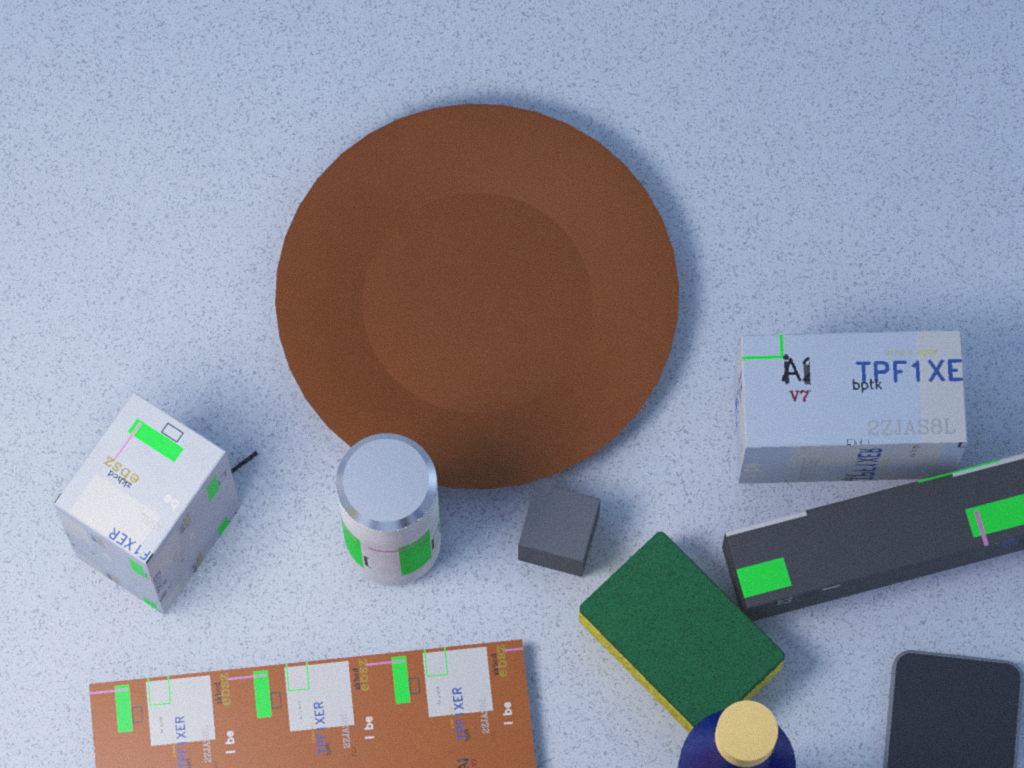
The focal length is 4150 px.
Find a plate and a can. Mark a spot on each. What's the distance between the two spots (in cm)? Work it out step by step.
Plate: pixel (478, 293), depth ≈ 233.5 cm
Can: pixel (389, 509), depth ≈ 216.6 cm
Gap in the image plane ≈ 12.5 cm
Depth gap = 233.5 − 216.6 = 16.9 cm
Distance = √(gap in the image plane² + depth gap²) = √(12.5² + 16.9²) = 21.0 cm
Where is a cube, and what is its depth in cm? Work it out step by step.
Location: (559, 529)
Edges: (548, 567), (568, 491)
Apparent span = √((568 − 548)² + (567 − 491)²) = 79 px
Actual span ≈ 4.4 cm
Depth = focal length × actual span / apparent span = 4150 × 4.4 / 79 = 231.1 cm
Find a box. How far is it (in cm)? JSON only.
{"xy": [148, 503], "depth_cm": 218.0}
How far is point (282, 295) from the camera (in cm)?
231.9
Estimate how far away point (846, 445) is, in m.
2.234
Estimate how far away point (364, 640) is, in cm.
228.4
